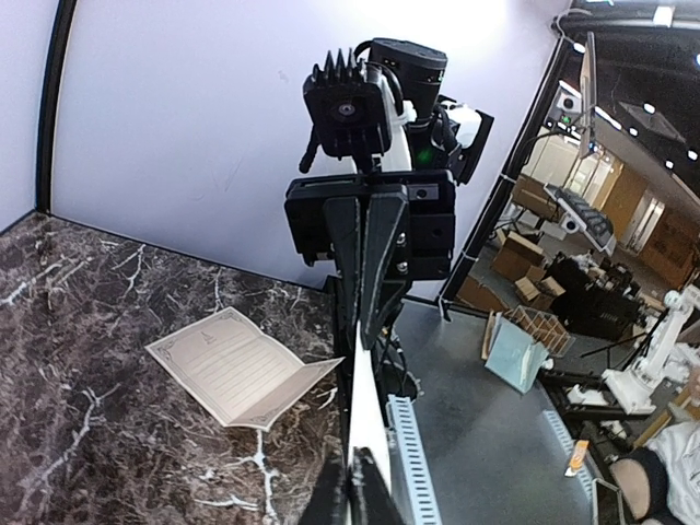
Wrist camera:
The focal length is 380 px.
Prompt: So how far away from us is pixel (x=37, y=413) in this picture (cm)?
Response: 32.4 cm

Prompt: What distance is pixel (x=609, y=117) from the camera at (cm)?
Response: 405.9 cm

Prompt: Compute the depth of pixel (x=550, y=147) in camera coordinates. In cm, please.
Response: 418.4 cm

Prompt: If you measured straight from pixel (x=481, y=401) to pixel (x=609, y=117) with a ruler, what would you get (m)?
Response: 5.422 m

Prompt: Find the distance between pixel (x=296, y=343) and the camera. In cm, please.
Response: 62.8 cm

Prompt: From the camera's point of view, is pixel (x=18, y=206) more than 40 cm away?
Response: yes

